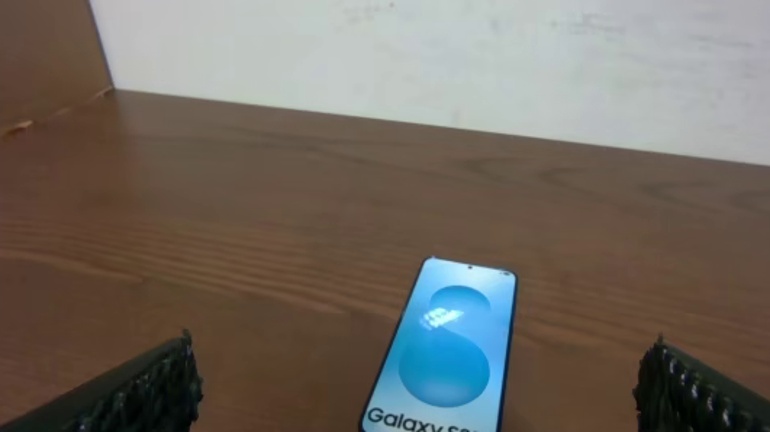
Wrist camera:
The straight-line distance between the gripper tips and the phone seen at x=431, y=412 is 7.3 inches.
